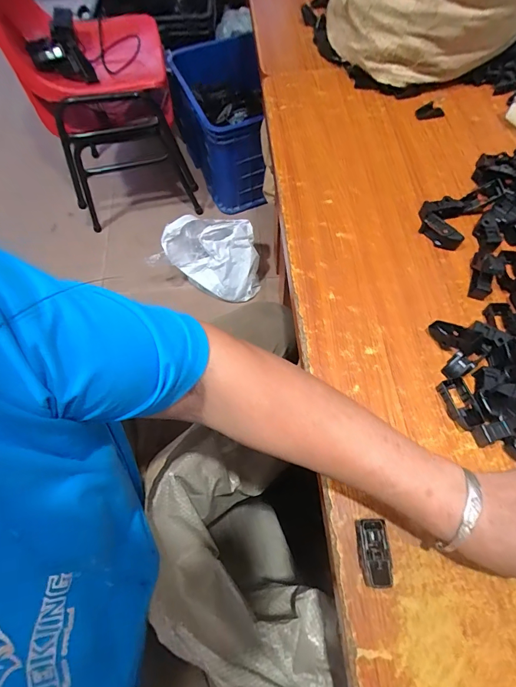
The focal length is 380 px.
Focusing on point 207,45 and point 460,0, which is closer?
point 460,0

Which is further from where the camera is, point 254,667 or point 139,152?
point 139,152

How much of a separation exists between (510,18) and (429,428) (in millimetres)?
591

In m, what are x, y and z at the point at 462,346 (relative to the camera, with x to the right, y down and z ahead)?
(0.211, 0.003, 0.388)

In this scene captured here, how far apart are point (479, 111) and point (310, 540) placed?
0.852 metres

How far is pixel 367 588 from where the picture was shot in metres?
0.309

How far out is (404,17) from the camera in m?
0.516

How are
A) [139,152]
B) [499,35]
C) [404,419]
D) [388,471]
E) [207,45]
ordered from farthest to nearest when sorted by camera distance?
[207,45]
[139,152]
[499,35]
[404,419]
[388,471]

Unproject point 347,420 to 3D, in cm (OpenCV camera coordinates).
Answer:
(6.9, 6.0, 29.0)

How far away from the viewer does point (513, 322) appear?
0.407 metres

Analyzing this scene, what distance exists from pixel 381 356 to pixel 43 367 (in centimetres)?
32.1

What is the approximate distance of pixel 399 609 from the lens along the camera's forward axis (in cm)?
30.6

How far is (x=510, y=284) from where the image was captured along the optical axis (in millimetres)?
419

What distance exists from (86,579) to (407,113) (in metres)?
0.696

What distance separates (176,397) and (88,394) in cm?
7.0

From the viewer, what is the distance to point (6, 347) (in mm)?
178

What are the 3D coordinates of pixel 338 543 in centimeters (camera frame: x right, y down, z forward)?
(7.0, 17.3, 32.5)

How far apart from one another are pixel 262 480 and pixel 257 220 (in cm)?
95.4

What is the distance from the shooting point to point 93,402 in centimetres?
22.1

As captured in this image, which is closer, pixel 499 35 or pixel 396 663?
pixel 396 663

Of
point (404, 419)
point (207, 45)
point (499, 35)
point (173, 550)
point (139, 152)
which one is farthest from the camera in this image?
point (207, 45)

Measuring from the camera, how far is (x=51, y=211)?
4.364ft

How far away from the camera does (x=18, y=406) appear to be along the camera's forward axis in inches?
7.49
